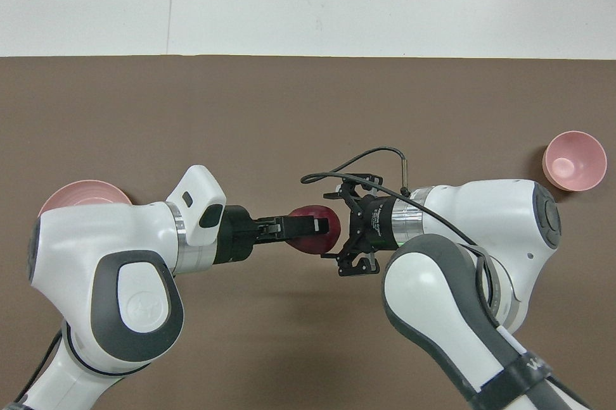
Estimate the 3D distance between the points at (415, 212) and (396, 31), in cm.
59.0
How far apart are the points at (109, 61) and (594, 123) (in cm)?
104.1
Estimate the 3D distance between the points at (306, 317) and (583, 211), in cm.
60.6
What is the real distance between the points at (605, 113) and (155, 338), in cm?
95.4
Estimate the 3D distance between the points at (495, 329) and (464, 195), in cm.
17.1
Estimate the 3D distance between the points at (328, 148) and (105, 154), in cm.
45.8
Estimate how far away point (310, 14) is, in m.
0.947
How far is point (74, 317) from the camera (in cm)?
41.4
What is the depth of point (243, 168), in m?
0.895
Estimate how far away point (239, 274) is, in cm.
86.2
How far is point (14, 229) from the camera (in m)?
0.867
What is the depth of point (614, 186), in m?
0.895
